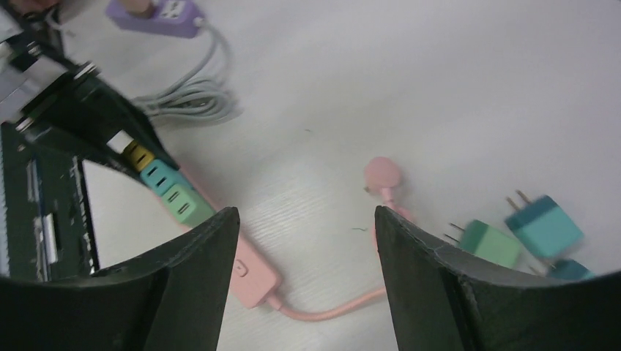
Suppose the right side of the image were blacked out. Would the teal USB plug @ (190, 210) be hidden?
(A) no
(B) yes

A

When pixel columns are numbered from the right, which object has the smaller column index, the pink socket strip @ (255, 278) or the yellow plug @ (136, 153)?
(A) the yellow plug
(B) the pink socket strip

B

In a horizontally mirrored copy of this shot, the pink socket strip @ (255, 278) sits on which side of the yellow plug @ (136, 153), right or left?
(A) right
(B) left

B

Looking through the wrist camera, on which side of the gripper would you find the teal USB plug @ (190, 210): left or right?
(A) left
(B) right

A

If the photo is revealed on screen with a downward wipe, which of the pink socket strip @ (255, 278) or the teal USB plug @ (190, 210) shows up first?
(A) the pink socket strip
(B) the teal USB plug

B

Tearing strips off a print of this image starting at its top, which of the teal USB plug @ (190, 210) or the yellow plug @ (136, 153) is torn away first?
(A) the yellow plug
(B) the teal USB plug

A

